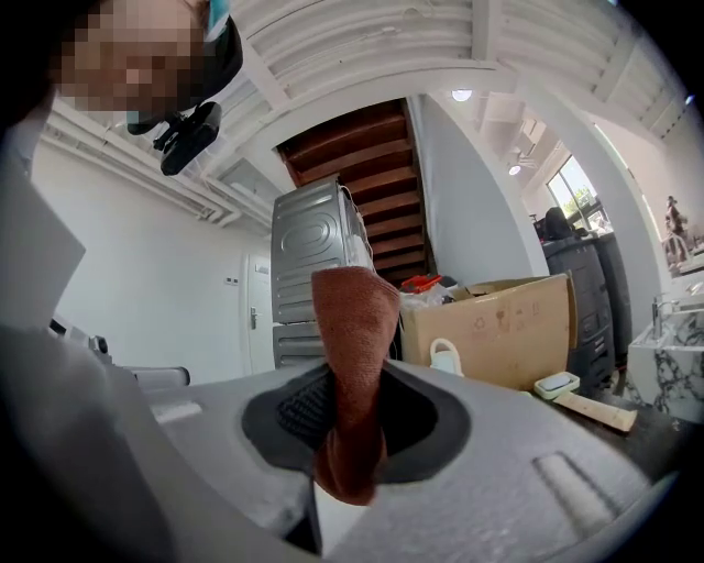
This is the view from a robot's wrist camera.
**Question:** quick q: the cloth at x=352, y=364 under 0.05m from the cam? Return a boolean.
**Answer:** False

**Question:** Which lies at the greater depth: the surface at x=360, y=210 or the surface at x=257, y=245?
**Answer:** surface at x=257, y=245

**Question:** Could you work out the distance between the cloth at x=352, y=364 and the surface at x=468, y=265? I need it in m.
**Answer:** 1.47

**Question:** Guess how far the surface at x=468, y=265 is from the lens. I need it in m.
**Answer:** 1.22

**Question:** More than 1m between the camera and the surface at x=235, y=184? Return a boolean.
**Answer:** True

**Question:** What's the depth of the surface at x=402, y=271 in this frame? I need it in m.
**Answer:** 2.42

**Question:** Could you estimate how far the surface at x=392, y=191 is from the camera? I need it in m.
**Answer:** 1.66

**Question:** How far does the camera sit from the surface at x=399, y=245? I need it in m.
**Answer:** 2.06

